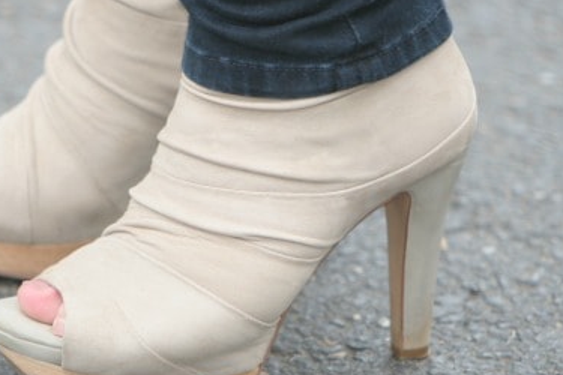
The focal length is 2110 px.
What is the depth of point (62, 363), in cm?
93.1
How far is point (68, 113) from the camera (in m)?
1.05
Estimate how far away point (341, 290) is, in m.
1.08
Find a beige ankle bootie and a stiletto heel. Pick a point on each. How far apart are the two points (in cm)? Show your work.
Beige ankle bootie: at (249, 239), depth ≈ 92.7 cm
Stiletto heel: at (416, 258), depth ≈ 98.6 cm
Gap in the image plane ≈ 8.2 cm
Depth gap = 98.6 − 92.7 = 5.9 cm
Straight-line distance = √(gap in the image plane² + depth gap²) = √(8.2² + 5.9²) = 10.1 cm
